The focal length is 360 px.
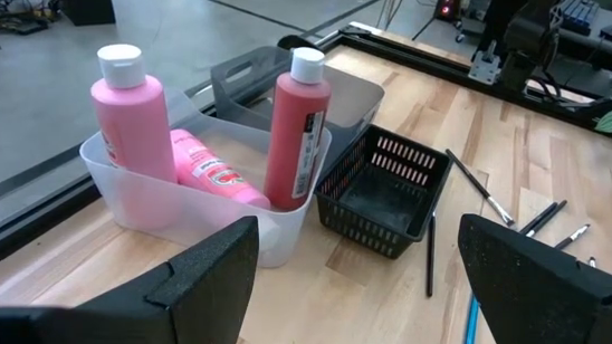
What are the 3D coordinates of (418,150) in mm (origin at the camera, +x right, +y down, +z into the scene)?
(136, -26, 430)

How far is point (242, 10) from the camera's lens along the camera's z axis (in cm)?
349.8

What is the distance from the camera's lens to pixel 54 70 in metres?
2.302

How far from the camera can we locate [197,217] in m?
0.313

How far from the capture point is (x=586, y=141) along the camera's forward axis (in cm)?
61.0

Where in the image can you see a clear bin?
[190, 203]

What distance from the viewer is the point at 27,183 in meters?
1.607

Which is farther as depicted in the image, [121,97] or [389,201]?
[389,201]

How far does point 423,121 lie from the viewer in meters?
0.591

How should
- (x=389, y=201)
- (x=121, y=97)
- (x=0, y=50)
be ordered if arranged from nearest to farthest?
(x=121, y=97) → (x=389, y=201) → (x=0, y=50)

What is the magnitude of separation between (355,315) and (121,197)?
22.3 cm

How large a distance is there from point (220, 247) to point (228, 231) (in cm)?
1.0

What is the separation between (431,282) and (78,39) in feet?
10.022

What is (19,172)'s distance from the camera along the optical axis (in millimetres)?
1654

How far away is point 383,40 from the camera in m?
0.811

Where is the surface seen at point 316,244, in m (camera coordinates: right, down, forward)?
(0.011, 0.072, 0.362)

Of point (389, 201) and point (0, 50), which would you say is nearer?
point (389, 201)

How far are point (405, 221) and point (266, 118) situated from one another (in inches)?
7.97
